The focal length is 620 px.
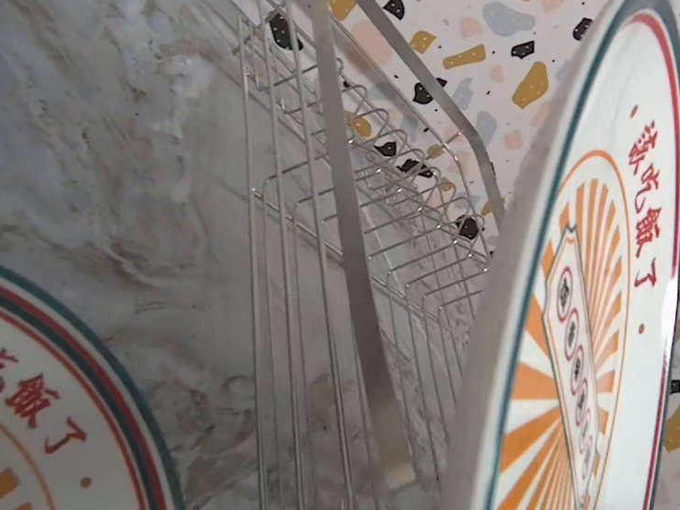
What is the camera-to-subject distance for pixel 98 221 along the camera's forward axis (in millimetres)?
326

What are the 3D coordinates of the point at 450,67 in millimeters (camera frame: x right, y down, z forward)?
(129, -200, 683)

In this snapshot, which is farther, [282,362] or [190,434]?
[282,362]

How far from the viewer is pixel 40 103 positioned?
1.067 feet

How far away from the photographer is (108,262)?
321 mm

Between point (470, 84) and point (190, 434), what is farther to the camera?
point (470, 84)

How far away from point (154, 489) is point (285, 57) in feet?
1.439

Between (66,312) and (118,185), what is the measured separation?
4.39 inches

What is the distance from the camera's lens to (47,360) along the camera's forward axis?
9.36 inches

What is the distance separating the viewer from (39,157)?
31.2cm

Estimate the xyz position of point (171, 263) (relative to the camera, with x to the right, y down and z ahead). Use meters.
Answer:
(-0.087, 0.003, 0.356)

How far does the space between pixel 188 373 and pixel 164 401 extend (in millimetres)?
22

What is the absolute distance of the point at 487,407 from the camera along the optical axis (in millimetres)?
71

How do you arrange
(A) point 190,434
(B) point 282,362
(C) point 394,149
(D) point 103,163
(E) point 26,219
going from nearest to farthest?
(E) point 26,219 < (A) point 190,434 < (D) point 103,163 < (B) point 282,362 < (C) point 394,149

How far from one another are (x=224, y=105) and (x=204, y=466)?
242mm

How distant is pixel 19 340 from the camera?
233 millimetres

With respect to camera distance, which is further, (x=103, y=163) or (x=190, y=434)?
(x=103, y=163)

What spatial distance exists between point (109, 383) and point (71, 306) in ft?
0.190

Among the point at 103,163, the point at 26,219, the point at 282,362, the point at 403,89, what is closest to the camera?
the point at 26,219

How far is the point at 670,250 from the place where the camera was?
7.70 inches

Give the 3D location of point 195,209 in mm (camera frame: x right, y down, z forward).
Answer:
(-83, -27, 389)

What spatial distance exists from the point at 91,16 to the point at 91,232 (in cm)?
13.7

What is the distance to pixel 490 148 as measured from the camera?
0.796 m
